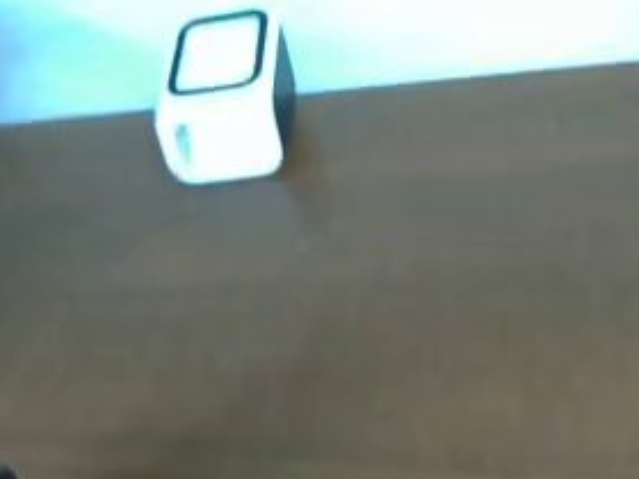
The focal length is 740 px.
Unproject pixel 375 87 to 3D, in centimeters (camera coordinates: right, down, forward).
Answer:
(5.0, -13.2, 64.2)

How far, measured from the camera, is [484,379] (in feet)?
1.16

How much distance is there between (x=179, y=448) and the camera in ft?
1.21

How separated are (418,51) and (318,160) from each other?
14.1 centimetres

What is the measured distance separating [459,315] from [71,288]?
0.26m

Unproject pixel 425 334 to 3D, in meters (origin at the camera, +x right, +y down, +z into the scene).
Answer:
(0.057, 0.050, 0.391)

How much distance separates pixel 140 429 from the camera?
386mm

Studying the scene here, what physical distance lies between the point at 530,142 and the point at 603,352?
0.684 ft

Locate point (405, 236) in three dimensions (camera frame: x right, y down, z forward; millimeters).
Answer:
(55, -2, 465)

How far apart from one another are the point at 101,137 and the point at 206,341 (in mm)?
326

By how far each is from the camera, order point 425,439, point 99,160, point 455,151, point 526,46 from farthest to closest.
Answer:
point 99,160, point 526,46, point 455,151, point 425,439

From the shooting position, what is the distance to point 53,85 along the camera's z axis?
727 millimetres

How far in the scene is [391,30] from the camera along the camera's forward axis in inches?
24.19

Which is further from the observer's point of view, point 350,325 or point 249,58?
point 249,58

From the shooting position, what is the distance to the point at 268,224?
512mm

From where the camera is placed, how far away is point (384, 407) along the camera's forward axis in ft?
1.17

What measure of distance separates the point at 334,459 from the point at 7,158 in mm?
490

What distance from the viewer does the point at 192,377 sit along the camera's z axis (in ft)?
1.34

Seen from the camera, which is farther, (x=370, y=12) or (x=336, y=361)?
(x=370, y=12)

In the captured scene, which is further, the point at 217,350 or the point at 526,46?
the point at 526,46

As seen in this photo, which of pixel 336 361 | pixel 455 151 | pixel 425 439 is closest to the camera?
pixel 425 439

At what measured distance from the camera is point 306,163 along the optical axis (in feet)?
1.86

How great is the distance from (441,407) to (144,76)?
0.47 metres
